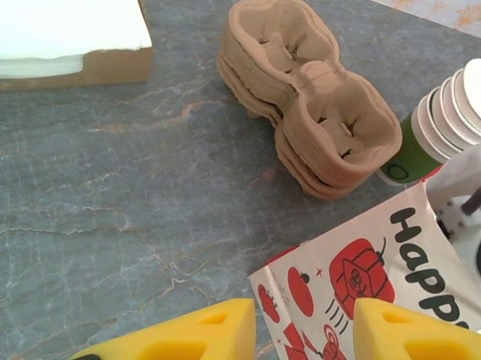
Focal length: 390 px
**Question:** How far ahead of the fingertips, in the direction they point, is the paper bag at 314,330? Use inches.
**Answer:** 5.5 in forward.

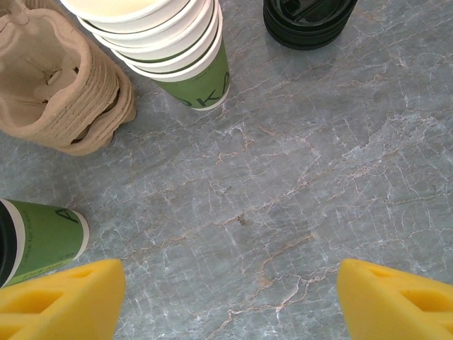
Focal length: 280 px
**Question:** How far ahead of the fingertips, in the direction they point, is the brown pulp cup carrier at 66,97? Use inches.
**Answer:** 6.1 in forward.

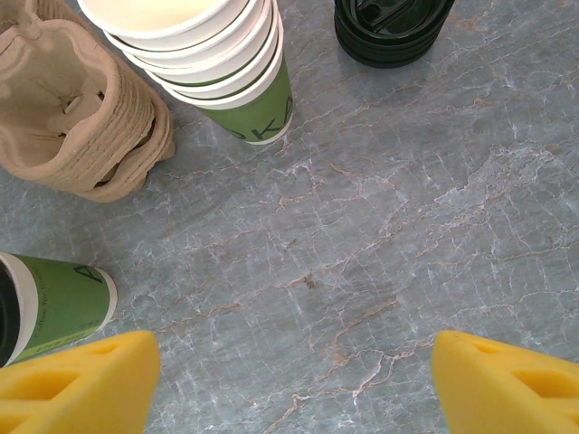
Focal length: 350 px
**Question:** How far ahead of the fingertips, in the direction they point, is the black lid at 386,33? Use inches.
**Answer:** 9.8 in forward.

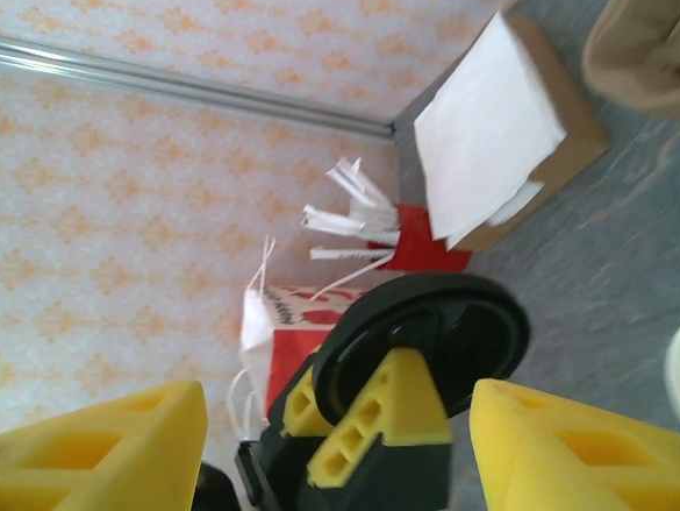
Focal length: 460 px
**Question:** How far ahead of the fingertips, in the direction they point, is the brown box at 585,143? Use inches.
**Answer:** 13.8 in forward.

